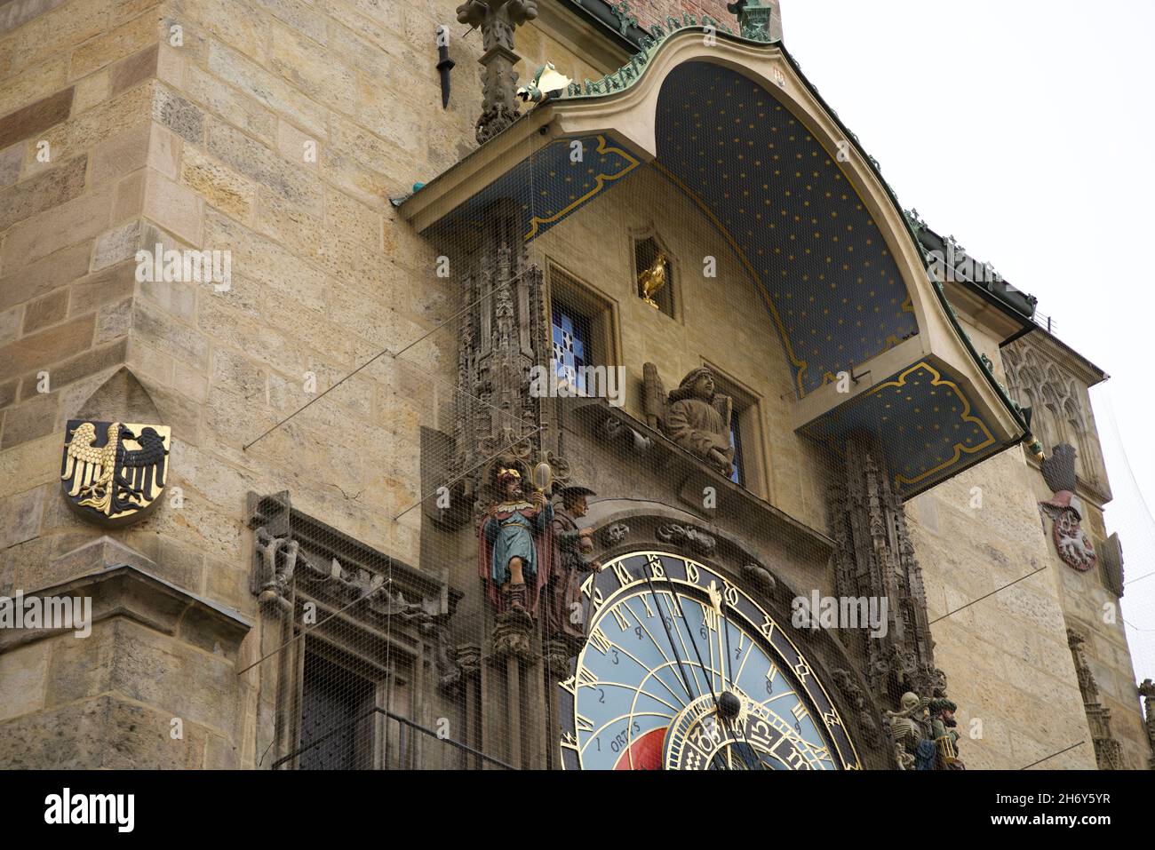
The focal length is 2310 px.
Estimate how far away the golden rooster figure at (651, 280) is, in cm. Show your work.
Endpoints: (661, 252), (646, 303)
Actual span: about 31.0 cm
Span in the image = sqrt((661 - 646)^2 + (303 - 252)^2) = 53 px
Depth = focal length * actual span / span in the image = 2310 * 31.0 / 53 = 1351.1 cm
